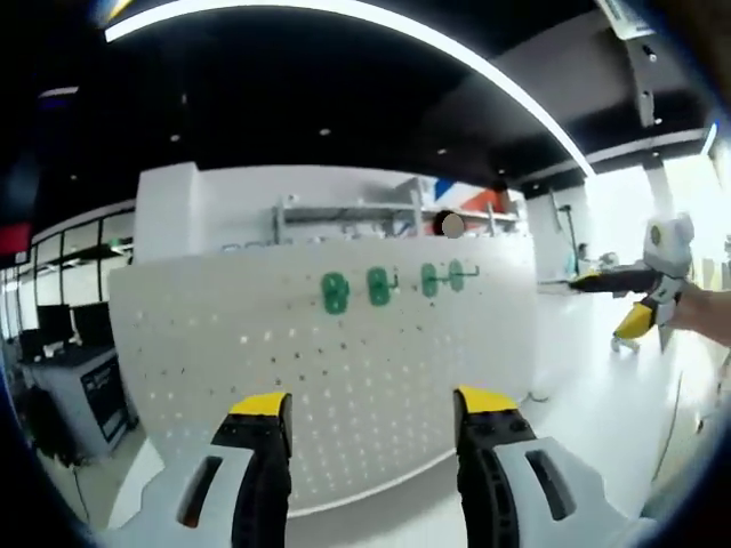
I need to know: is the white perforated mounting plate at column 343, row 354 over 200 millimeters from the camera?
Yes
Is the point at column 354, row 233 or is the point at column 409, row 422 the farther one from the camera?
point at column 354, row 233
How far from the point at column 354, row 233 is the white perforated mounting plate at column 343, row 354 in millimeters?
2759
Is it the case that the point at column 272, row 369 is closer to the camera than the point at column 530, row 281?
Yes
